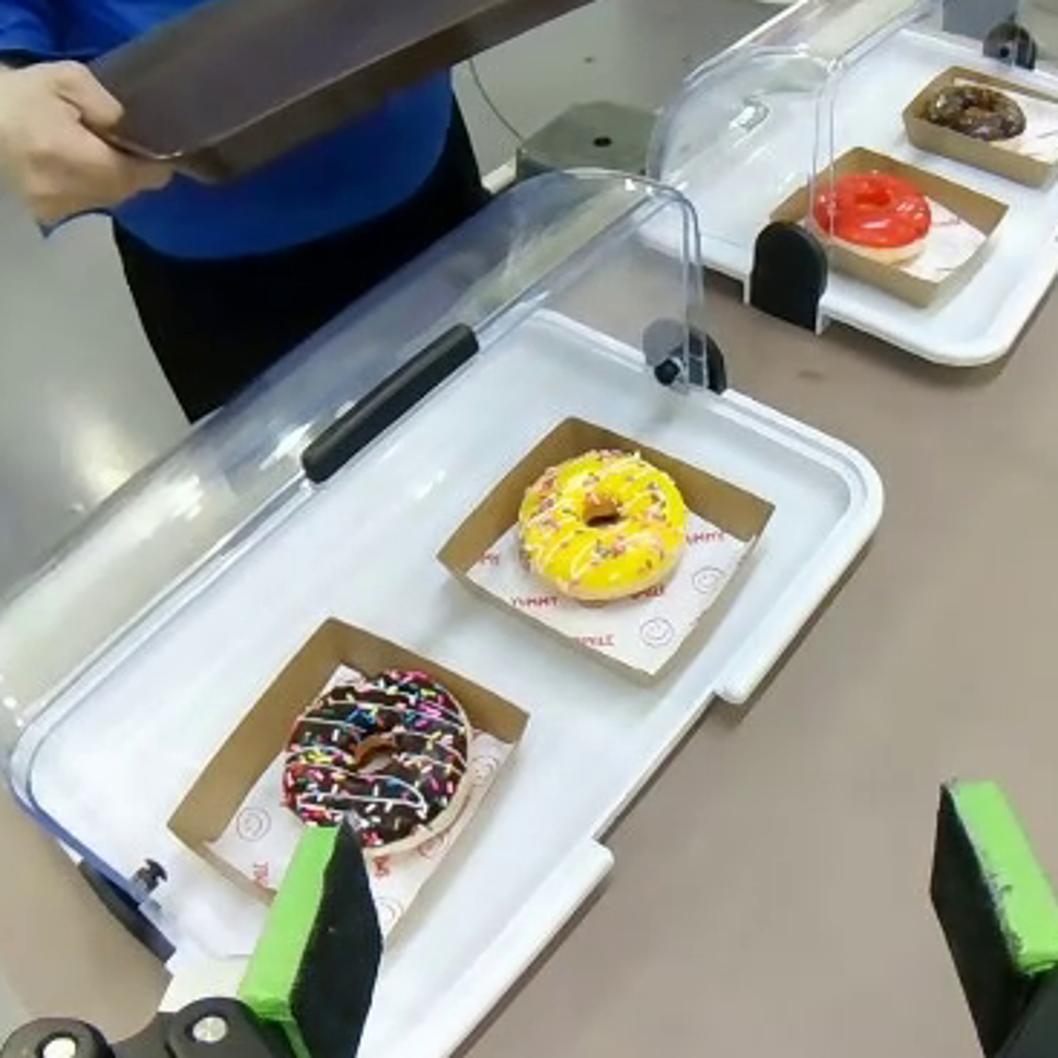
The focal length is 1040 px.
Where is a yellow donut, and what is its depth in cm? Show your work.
Position in the image: (603, 520)
Endpoints: (523, 553), (682, 500)
Apparent size = sqrt((682 - 523)^2 + (553 - 500)^2) = 168 px
Physical size: about 9.3 cm
Depth = focal length * physical size / apparent size = 1040 * 9.3 / 168 = 57.6 cm
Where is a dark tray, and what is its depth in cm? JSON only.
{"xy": [278, 61], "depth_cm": 58.7}
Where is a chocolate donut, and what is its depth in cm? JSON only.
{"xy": [373, 765], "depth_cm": 47.3}
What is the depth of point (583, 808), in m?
0.489
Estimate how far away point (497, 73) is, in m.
2.579
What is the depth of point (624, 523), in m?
0.567
